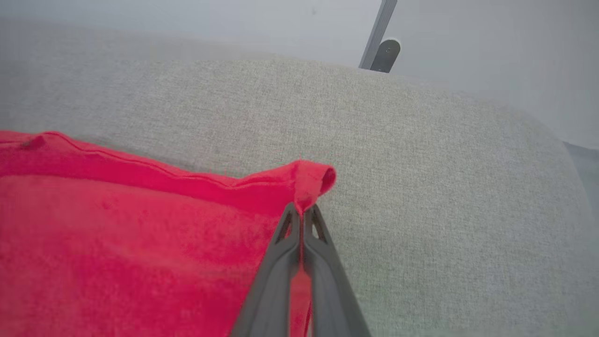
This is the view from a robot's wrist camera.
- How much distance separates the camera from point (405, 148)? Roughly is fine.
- approximately 22 cm
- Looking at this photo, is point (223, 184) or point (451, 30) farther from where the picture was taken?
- point (451, 30)
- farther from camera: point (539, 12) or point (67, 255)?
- point (539, 12)
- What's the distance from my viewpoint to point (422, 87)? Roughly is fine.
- approximately 27 cm
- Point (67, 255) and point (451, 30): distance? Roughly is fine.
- approximately 60 cm
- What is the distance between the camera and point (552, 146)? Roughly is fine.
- approximately 26 cm
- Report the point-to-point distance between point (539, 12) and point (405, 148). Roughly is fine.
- approximately 41 cm
